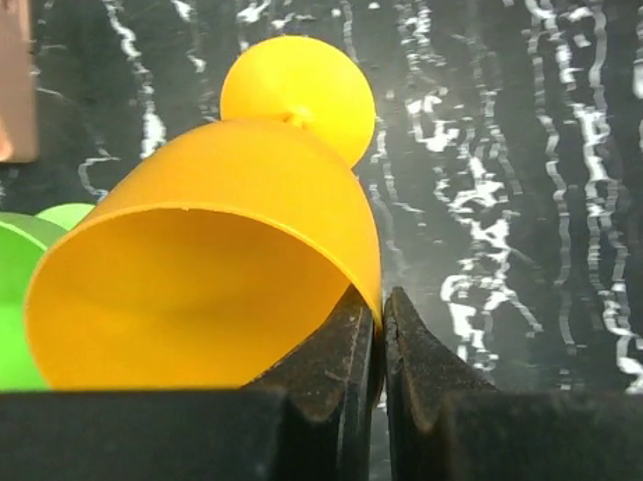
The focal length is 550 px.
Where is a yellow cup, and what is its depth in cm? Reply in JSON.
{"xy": [227, 245], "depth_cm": 17.9}
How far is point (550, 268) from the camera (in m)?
0.430
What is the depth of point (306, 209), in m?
0.121
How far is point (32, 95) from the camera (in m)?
0.320
